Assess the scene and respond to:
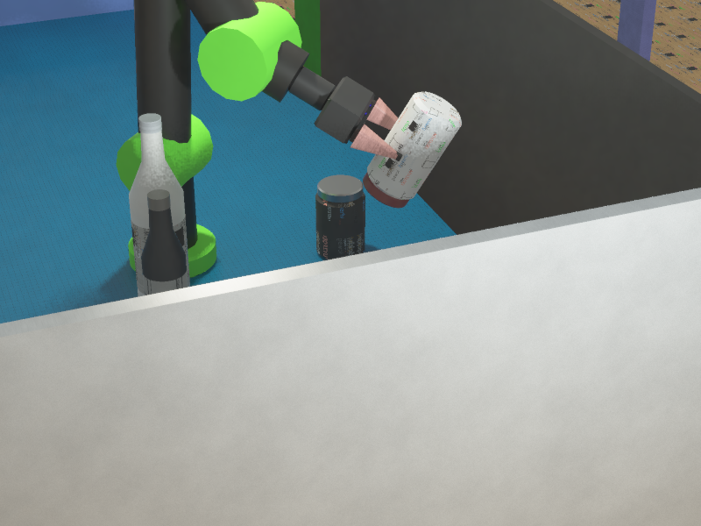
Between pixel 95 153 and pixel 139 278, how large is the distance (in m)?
0.577

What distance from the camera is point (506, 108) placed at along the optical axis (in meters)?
2.469

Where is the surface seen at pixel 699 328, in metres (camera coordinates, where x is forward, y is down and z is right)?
(1.342, 0.064, 0.342)

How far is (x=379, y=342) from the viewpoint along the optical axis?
1.204 m

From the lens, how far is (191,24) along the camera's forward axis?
305.1 centimetres

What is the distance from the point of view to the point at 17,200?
7.567 feet

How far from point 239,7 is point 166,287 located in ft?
1.267

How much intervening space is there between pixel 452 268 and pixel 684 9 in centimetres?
483.7

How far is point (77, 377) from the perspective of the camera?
1106 mm

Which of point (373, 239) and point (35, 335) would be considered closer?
point (35, 335)

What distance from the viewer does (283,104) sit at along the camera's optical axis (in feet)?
8.711

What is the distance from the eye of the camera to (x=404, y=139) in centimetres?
183.0

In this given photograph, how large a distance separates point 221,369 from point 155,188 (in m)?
0.766

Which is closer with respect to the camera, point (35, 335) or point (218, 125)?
point (35, 335)

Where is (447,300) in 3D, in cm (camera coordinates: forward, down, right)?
(120.9, 3.3, 8.5)

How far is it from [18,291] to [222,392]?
3.163ft

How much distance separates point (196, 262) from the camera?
2069 mm

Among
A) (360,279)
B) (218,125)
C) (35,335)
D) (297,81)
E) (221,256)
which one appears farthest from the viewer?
(218,125)

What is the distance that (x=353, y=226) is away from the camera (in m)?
2.090

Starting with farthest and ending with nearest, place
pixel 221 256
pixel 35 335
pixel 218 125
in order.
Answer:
pixel 218 125 > pixel 221 256 > pixel 35 335

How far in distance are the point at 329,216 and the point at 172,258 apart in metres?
0.326

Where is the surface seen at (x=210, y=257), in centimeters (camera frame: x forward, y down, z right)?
(209.3, -0.9, -21.3)
